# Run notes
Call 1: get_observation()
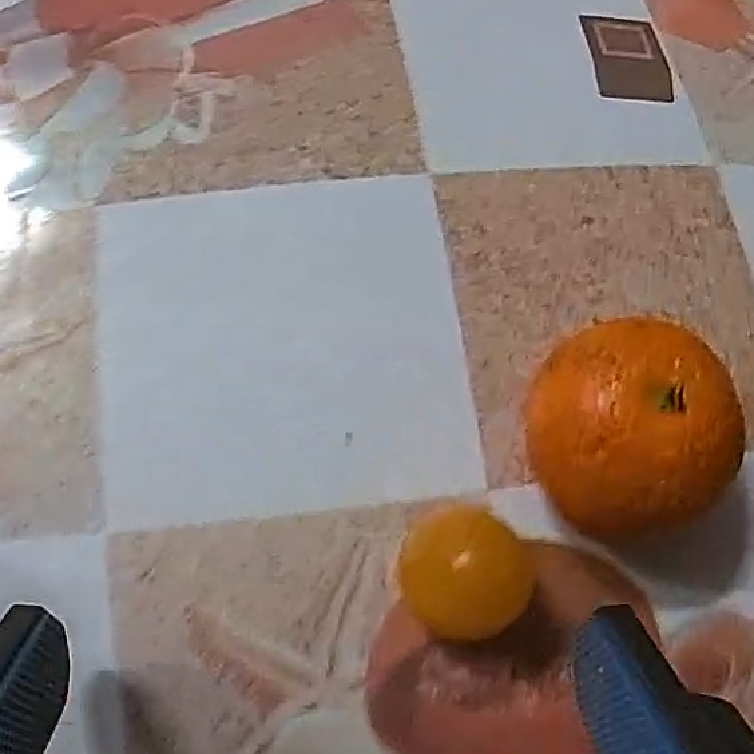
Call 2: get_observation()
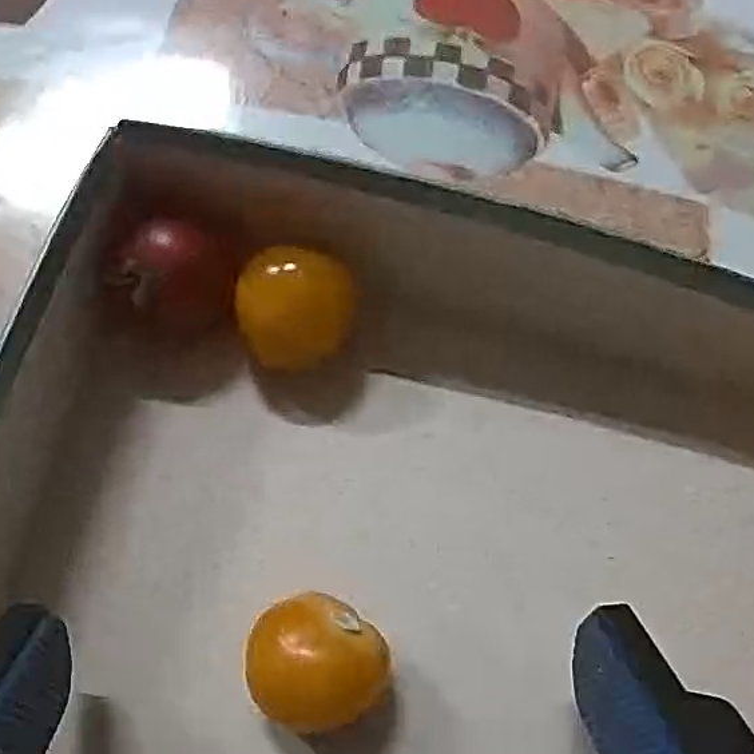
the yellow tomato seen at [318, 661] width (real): 0.8 inches
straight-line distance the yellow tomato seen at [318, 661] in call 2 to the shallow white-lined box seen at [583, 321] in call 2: 3.0 inches
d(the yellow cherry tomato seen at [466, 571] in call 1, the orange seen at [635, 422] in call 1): 1.3 inches
